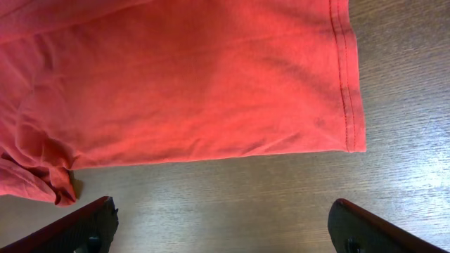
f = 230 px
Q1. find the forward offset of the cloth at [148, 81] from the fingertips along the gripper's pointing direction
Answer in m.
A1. 0.185 meters

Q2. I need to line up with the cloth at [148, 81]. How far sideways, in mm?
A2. Left: 87 millimeters

